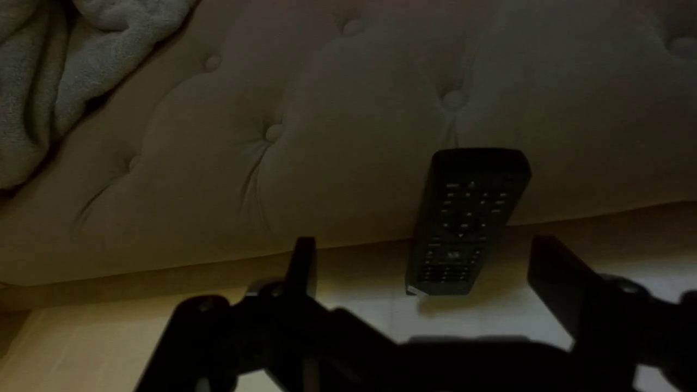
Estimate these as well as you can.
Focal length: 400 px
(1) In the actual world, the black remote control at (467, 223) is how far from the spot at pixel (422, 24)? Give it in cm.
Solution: Approx. 19.7 cm
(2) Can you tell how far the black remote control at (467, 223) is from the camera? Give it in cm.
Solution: Approx. 25.0 cm
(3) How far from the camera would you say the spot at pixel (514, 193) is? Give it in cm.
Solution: Approx. 22.4 cm
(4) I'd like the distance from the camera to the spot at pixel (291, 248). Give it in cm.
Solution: Approx. 33.5 cm
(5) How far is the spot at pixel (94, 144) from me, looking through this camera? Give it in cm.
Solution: Approx. 42.8 cm
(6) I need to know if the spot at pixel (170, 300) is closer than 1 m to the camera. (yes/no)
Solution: Yes
